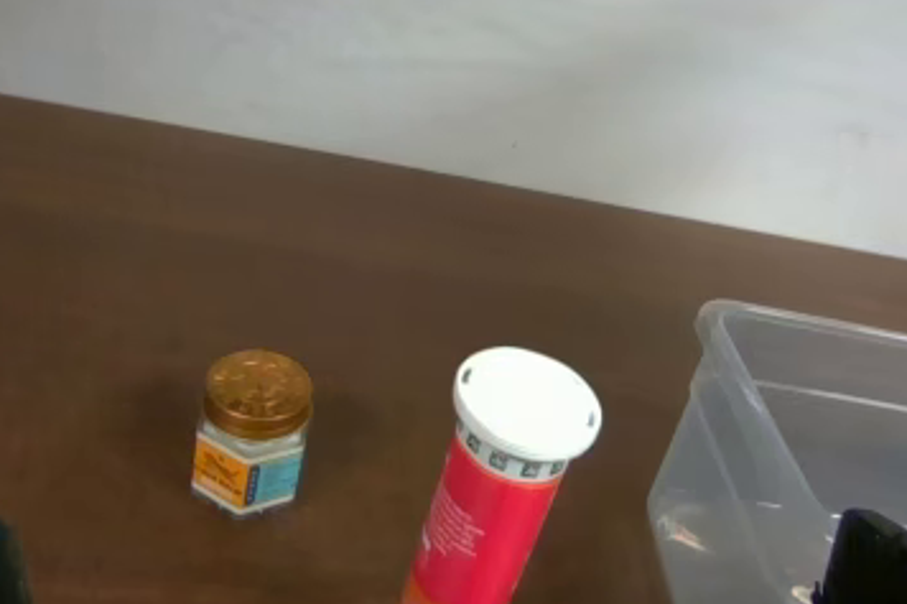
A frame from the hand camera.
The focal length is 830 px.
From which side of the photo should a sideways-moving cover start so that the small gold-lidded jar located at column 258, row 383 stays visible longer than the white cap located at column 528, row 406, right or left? right
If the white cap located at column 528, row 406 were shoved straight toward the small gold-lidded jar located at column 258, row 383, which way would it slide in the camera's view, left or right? left
